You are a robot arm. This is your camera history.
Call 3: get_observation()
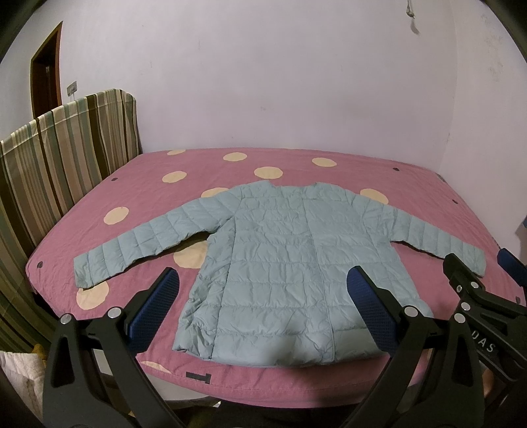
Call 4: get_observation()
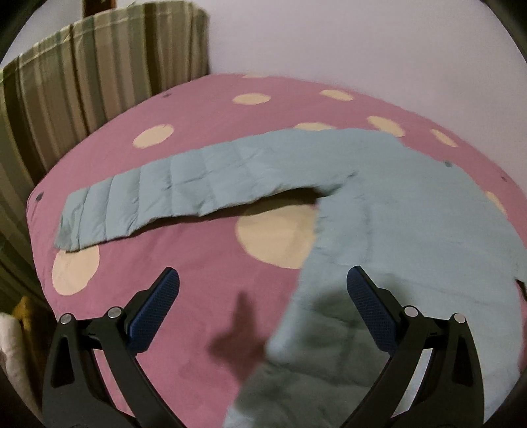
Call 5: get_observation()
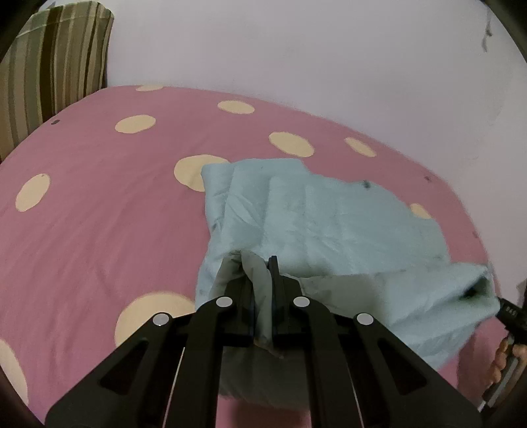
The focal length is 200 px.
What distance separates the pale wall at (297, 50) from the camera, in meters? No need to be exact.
about 0.52 m
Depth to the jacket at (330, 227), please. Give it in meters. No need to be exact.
about 0.26 m
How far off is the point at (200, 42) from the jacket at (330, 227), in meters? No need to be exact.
about 0.74 m
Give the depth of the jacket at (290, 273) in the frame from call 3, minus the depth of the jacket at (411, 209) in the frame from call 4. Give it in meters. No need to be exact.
0.15 m
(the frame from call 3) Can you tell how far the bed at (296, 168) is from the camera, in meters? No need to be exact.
about 0.83 m
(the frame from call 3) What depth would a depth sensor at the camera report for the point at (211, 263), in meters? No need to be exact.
about 0.40 m
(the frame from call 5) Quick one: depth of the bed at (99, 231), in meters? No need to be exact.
about 0.21 m
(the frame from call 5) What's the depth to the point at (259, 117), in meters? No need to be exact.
about 0.54 m
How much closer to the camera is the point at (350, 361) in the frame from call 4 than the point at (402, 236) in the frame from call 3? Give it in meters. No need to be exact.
0.34 m
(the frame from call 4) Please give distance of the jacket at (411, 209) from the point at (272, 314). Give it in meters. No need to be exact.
about 0.23 m
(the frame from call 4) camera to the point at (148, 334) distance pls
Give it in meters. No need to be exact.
about 0.07 m
